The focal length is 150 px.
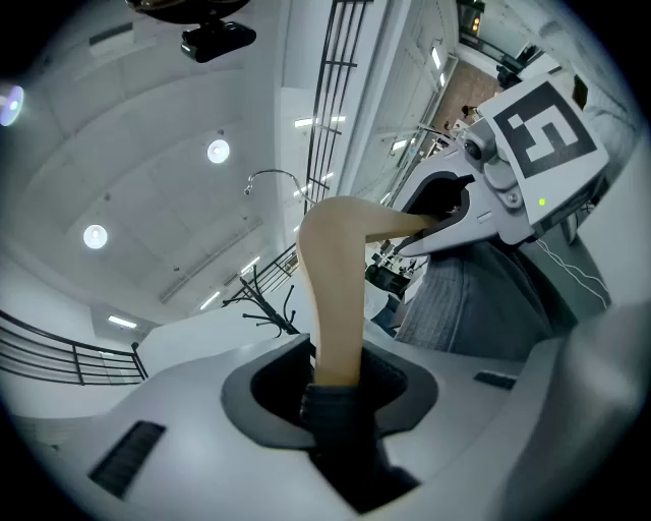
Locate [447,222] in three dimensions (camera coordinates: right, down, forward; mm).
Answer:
(109, -35, 116)

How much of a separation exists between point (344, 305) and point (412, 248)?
9.9 cm

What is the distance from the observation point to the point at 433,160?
119 mm

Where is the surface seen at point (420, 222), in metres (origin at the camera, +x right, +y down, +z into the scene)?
(0.092, -0.038, 0.135)

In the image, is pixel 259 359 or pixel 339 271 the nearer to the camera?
pixel 259 359

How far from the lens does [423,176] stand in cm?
13.1

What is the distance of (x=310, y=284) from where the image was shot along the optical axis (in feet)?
0.316

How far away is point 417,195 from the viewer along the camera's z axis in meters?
0.138

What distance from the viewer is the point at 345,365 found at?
8.7 centimetres

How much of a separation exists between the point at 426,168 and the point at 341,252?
0.129 metres

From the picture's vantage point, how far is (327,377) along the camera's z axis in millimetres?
84

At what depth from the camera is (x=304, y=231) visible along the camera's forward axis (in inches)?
4.15

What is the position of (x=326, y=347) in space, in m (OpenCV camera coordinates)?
(0.000, 0.054, 0.087)

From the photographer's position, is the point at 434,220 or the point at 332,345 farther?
the point at 434,220

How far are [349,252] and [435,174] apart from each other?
118 mm

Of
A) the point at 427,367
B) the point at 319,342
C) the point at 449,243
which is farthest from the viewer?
the point at 449,243

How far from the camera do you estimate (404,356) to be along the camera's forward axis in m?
0.069

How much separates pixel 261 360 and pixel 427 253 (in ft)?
0.534

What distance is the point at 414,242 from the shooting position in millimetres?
140

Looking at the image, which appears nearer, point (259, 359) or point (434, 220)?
point (259, 359)

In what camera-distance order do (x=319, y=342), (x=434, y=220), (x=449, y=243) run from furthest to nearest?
(x=434, y=220)
(x=449, y=243)
(x=319, y=342)

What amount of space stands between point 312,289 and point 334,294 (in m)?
0.014

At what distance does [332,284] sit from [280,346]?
2.02 inches
